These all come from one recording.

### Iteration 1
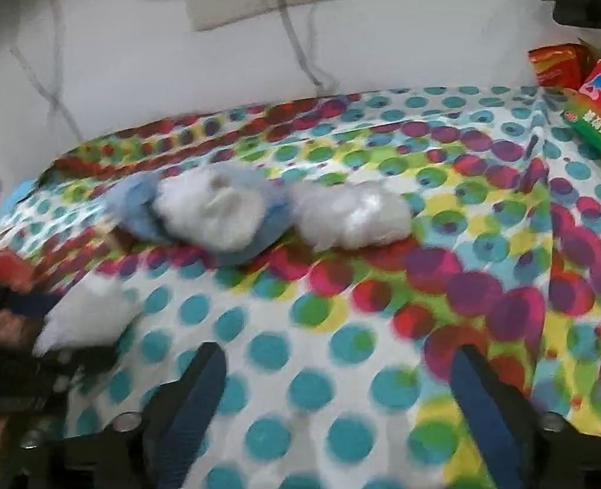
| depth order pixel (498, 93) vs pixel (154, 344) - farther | Pixel (498, 93). |

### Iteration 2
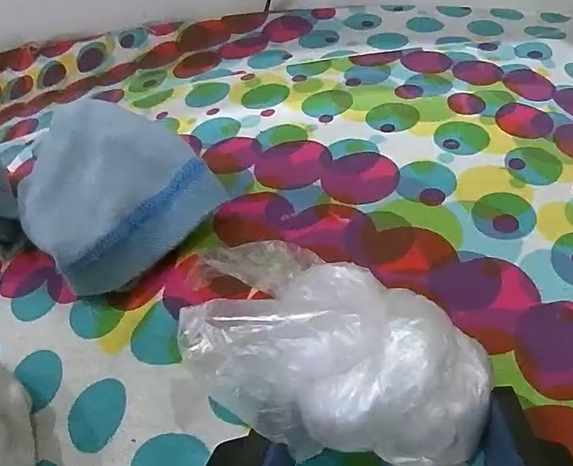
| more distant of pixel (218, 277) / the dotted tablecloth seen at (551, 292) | Pixel (218, 277). |
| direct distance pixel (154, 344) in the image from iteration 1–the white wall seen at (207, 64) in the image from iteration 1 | 301 mm. |
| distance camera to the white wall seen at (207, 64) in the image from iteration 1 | 361 mm. |
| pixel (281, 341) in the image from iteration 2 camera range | 100 mm. |
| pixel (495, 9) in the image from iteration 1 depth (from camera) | 269 mm. |
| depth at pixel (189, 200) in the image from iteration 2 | 163 mm. |
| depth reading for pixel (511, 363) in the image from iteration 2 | 122 mm. |
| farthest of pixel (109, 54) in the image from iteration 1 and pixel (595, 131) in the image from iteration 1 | Pixel (109, 54) in the image from iteration 1. |
